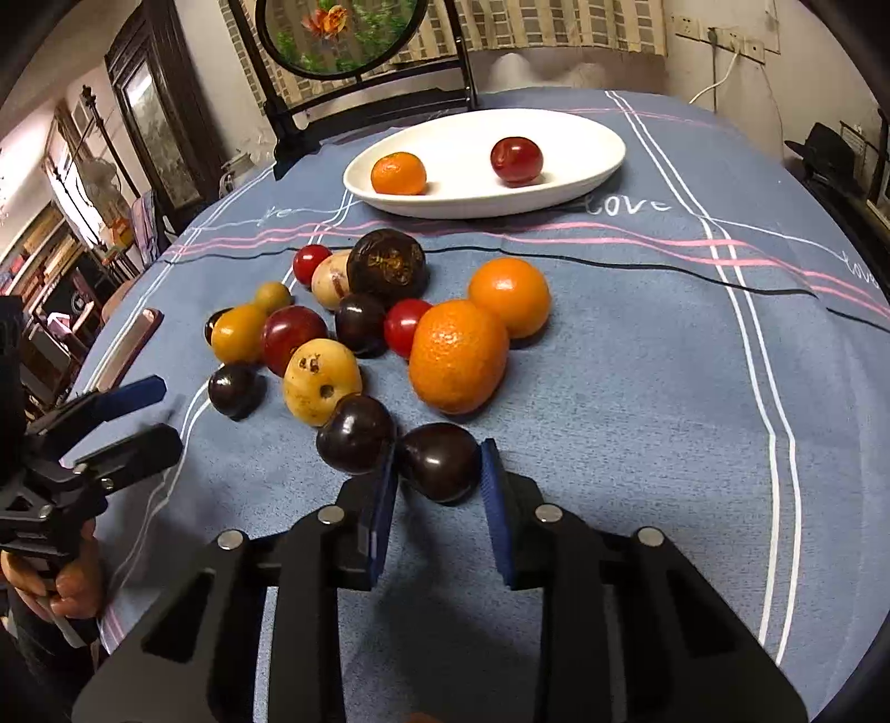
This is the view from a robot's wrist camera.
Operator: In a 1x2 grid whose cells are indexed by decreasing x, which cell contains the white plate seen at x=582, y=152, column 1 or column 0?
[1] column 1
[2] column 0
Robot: [2]
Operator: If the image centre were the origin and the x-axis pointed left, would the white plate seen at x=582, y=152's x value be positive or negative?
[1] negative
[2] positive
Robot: [1]
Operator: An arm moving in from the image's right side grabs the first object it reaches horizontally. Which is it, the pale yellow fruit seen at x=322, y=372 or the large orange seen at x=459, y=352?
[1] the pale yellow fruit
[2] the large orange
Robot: [2]
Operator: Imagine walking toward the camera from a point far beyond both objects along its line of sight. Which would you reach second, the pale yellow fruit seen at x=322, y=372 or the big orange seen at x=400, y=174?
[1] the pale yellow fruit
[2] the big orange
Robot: [1]
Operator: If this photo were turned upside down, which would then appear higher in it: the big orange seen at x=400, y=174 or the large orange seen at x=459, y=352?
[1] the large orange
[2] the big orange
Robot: [1]
